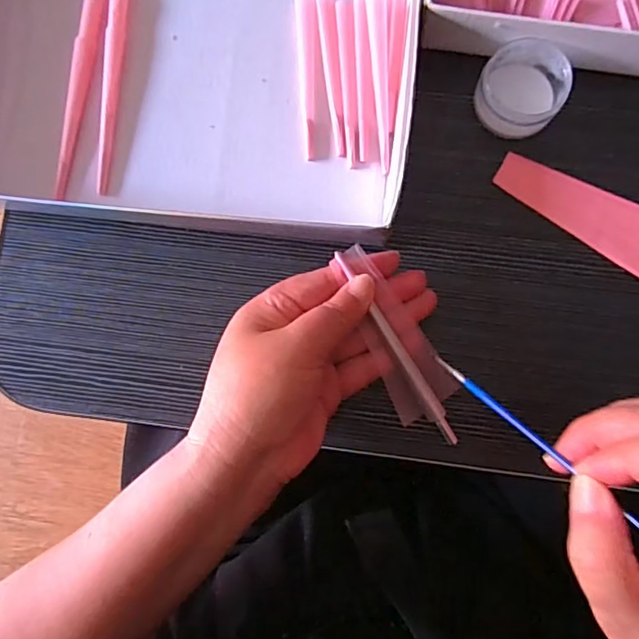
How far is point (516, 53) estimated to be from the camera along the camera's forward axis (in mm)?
325

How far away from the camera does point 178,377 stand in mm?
334

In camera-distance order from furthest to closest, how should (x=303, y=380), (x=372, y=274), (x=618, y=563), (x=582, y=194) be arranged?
(x=582, y=194), (x=372, y=274), (x=303, y=380), (x=618, y=563)

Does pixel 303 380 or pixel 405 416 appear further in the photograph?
pixel 405 416

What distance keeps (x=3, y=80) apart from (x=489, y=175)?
0.327 m

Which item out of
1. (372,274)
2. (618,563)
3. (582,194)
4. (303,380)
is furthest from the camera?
(582,194)

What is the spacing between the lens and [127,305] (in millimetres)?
337

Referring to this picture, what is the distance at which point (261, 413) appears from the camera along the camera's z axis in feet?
0.815

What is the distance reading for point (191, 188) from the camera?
1.112 feet

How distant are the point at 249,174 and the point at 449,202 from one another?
129 millimetres

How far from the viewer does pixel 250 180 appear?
1.115ft

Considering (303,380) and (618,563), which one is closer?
(618,563)

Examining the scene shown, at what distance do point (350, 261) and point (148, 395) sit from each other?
0.495 ft

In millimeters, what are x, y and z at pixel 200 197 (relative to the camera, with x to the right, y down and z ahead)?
(-76, -78, 338)

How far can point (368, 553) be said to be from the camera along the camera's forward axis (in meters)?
0.330

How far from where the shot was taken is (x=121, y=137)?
1.125 ft

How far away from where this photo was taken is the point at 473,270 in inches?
13.16

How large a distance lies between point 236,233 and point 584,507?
0.237 m

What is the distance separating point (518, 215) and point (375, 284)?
0.110 metres

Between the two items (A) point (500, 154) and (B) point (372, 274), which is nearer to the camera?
(B) point (372, 274)

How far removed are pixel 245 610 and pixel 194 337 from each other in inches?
6.49

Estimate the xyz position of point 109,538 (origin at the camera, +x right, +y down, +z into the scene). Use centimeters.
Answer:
(-9.8, 10.2, 25.1)

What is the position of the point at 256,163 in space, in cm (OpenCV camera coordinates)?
(-4.1, -10.1, 34.1)
